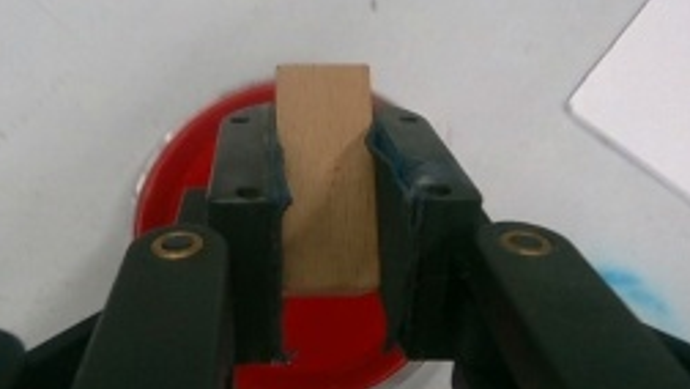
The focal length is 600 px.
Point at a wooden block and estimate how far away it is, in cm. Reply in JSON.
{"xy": [327, 173], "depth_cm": 10.2}
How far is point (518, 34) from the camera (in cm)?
16.3
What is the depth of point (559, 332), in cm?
6.2
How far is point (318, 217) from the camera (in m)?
0.10
